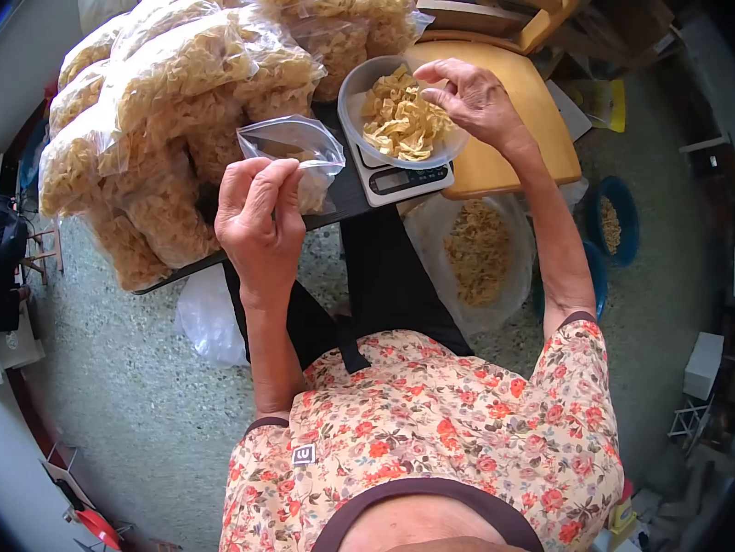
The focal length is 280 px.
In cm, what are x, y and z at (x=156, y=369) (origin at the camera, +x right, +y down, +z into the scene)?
(-87.3, 39.7, 88.1)

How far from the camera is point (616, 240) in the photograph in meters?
1.090

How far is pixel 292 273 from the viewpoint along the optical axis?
242 millimetres

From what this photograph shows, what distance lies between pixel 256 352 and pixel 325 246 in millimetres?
632

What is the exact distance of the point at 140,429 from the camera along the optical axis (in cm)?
89.0

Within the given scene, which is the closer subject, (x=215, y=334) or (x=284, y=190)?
(x=284, y=190)

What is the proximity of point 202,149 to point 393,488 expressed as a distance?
1.310 feet

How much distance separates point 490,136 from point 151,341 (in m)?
1.236

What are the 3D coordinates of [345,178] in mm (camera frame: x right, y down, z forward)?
(-32, -142, 394)

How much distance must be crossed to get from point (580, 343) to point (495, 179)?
0.363m

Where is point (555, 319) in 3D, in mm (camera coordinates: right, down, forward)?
(243, 58, 304)

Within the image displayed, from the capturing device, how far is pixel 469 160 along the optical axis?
49.3cm

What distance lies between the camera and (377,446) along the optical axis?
0.632 ft

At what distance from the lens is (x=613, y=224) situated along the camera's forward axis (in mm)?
1086

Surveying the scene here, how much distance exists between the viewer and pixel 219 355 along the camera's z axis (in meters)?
0.775

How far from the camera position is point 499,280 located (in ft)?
3.093

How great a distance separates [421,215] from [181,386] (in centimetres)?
108.3

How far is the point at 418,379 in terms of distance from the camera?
29.9 cm

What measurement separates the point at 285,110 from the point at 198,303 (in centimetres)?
68.7
